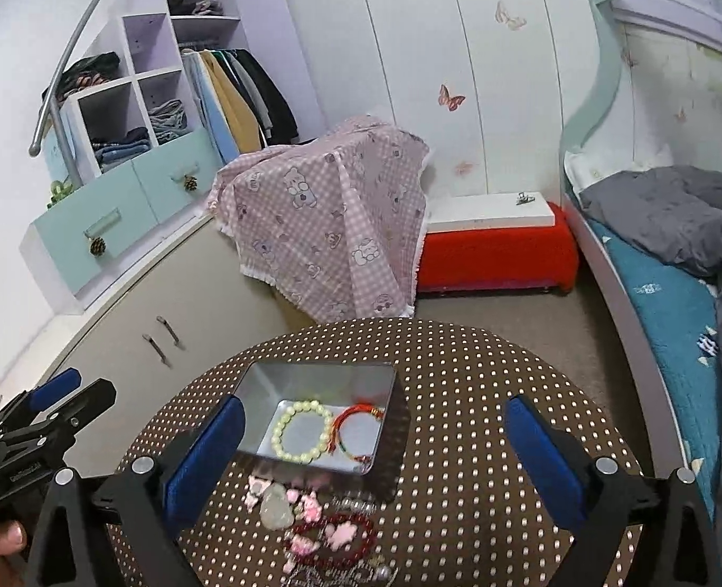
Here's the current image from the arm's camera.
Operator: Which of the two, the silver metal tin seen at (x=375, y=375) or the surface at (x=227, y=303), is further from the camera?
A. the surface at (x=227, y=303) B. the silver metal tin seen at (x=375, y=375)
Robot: A
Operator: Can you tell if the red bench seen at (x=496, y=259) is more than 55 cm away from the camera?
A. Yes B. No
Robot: A
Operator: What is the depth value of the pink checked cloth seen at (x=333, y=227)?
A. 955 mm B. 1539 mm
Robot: A
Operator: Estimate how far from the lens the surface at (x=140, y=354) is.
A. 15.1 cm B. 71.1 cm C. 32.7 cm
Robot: B
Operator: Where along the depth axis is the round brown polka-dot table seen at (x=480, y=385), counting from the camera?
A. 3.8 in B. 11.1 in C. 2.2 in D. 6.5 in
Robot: B
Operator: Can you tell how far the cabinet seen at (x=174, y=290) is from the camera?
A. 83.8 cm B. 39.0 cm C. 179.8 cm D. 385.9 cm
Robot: A
